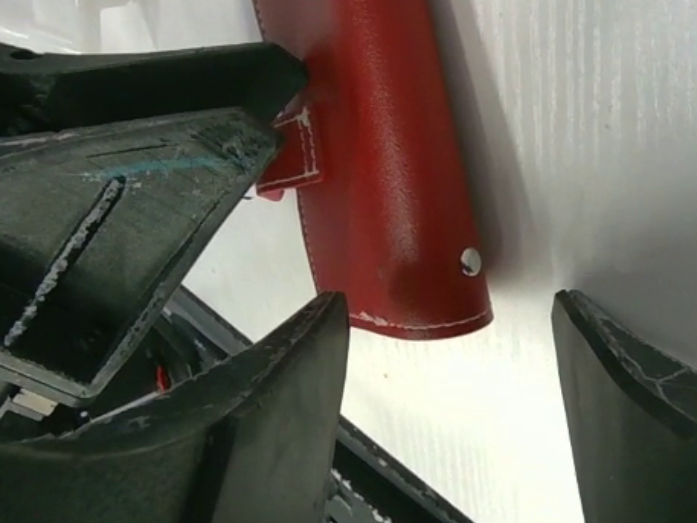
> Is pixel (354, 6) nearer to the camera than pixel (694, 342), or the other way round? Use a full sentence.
Of pixel (694, 342) and pixel (354, 6), the one in front from the camera's view is pixel (694, 342).
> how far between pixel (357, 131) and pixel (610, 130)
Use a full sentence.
Measured point to point, pixel (357, 131) and pixel (610, 130) are 6 centimeters apart.
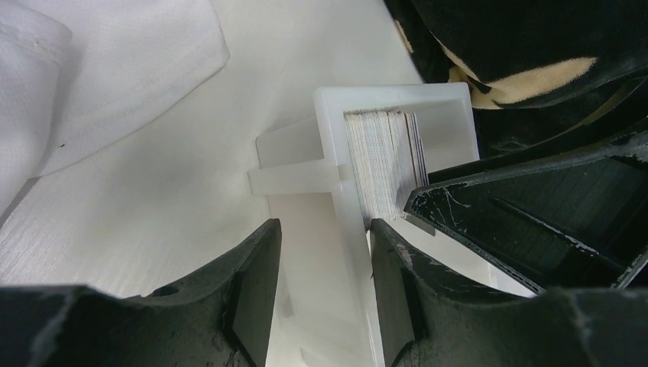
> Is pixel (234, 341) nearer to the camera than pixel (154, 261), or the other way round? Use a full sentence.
Of pixel (154, 261) and pixel (234, 341), the one in front from the camera's view is pixel (234, 341).
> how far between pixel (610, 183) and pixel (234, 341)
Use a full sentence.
Measured point to point, pixel (610, 183) and pixel (234, 341) are 14 centimeters apart.
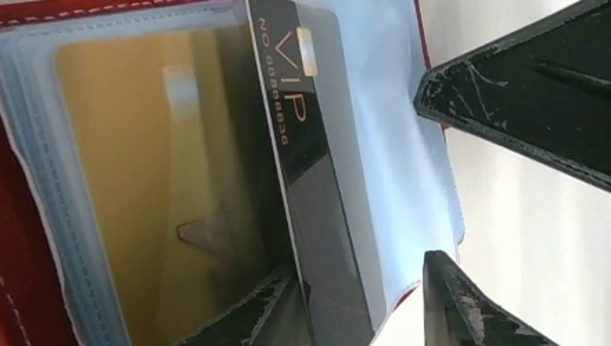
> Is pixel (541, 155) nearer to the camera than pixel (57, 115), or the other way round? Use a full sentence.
Of pixel (57, 115) and pixel (541, 155), the one in front from the camera's view is pixel (57, 115).
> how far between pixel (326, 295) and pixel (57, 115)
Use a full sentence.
Measured point to point, pixel (326, 295) and pixel (57, 115) are 7 centimeters apart.
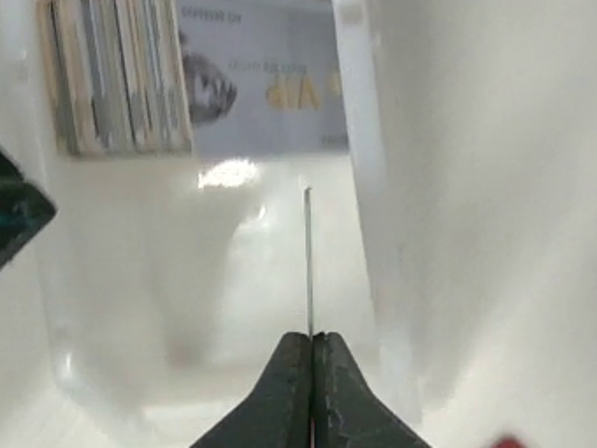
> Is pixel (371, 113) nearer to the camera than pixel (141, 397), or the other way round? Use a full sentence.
Of pixel (141, 397) and pixel (371, 113), the one in front from the camera's view is pixel (371, 113).
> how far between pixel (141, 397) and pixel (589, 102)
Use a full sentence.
Measured point to point, pixel (141, 397) and pixel (589, 102) are 21 centimeters apart.
